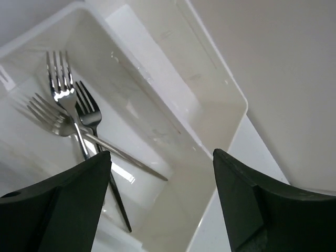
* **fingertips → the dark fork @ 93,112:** 142 mm
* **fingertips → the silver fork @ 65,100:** 154 mm
